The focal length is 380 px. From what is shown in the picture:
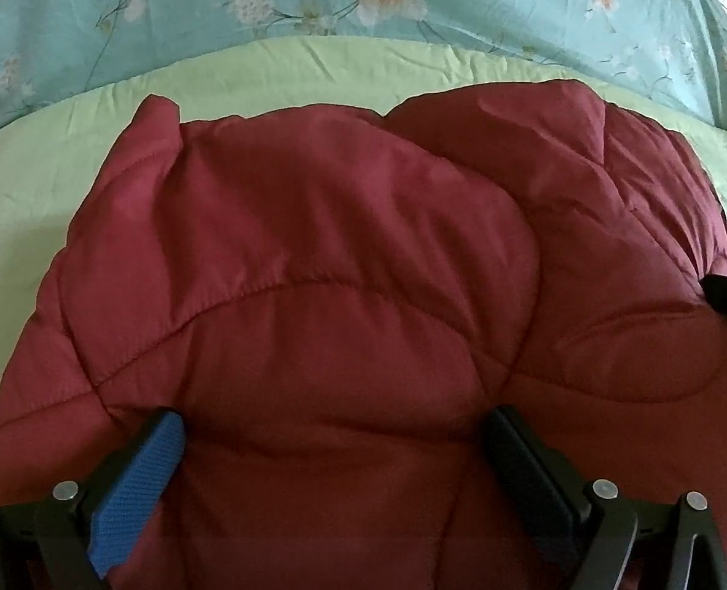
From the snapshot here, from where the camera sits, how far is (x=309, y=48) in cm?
38.9

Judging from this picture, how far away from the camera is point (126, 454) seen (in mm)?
73

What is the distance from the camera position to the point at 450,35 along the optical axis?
0.364 metres

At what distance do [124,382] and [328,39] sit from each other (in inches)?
17.13

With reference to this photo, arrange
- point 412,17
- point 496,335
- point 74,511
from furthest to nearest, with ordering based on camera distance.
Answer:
1. point 412,17
2. point 496,335
3. point 74,511

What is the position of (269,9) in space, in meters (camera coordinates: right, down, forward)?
(-0.099, -0.332, 0.344)

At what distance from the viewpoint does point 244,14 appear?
34.8 centimetres

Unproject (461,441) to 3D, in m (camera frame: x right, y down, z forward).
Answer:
(0.030, 0.044, 0.107)

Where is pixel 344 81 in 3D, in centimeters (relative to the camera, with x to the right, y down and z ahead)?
(-1.7, -24.6, 39.5)

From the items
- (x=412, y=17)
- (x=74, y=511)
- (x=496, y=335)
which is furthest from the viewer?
(x=412, y=17)

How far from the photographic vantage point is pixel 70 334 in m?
0.097

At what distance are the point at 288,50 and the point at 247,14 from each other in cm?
7.0

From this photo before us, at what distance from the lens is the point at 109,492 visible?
0.059 m

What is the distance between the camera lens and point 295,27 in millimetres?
366

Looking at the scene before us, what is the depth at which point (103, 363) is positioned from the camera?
0.098 meters

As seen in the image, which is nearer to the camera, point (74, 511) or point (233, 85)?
point (74, 511)

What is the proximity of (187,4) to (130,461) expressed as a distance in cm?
49.1

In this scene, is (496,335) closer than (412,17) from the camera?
Yes

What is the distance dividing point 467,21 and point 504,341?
40.3cm

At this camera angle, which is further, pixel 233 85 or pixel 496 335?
pixel 233 85

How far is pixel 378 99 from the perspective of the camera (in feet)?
1.286

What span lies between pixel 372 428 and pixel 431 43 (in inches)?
17.27

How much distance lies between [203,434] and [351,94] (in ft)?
1.306
